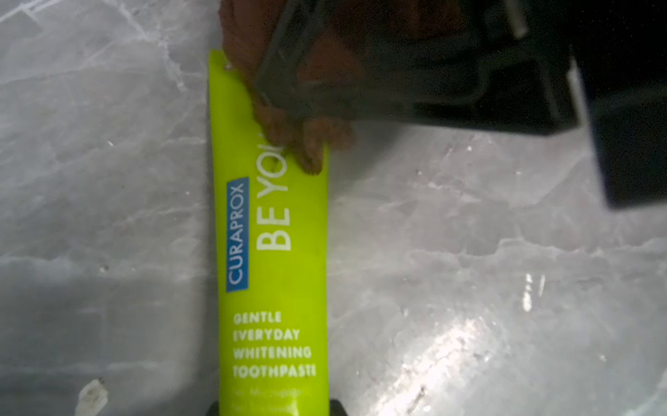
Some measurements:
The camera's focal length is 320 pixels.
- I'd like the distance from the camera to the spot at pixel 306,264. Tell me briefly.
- About 0.092 metres.
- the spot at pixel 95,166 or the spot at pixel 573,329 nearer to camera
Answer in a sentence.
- The spot at pixel 95,166 is closer.
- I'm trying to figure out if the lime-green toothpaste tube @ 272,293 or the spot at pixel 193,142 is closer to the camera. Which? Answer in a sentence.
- The lime-green toothpaste tube @ 272,293 is nearer the lens.
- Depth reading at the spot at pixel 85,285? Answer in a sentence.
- The camera is 0.091 metres from the spot at pixel 85,285.
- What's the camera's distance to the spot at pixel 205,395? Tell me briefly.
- Estimated at 0.090 metres.
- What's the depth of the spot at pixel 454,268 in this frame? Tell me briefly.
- Somewhere near 0.119 metres.
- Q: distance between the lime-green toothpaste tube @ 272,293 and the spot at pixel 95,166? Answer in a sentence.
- It's about 0.077 metres.
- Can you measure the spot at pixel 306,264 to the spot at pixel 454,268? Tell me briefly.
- Estimated: 0.057 metres.
